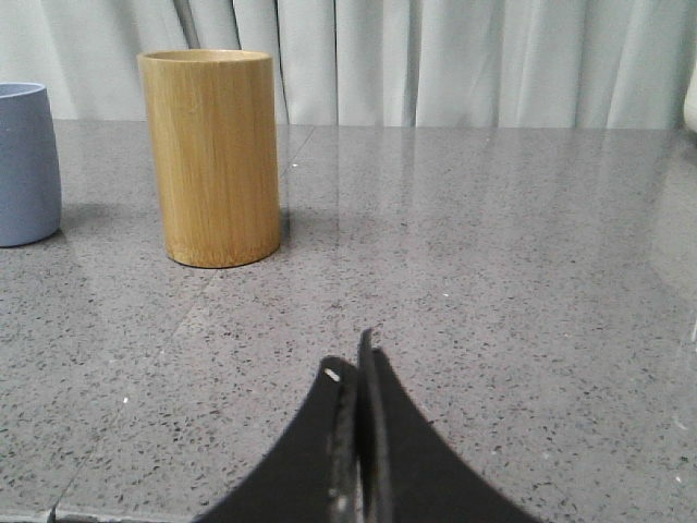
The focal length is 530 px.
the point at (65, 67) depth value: 75.9cm
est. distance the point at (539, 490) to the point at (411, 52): 62.2cm
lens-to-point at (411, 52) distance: 71.2cm
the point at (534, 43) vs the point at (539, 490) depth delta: 47.9cm
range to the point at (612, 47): 67.7cm
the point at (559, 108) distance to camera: 71.3cm
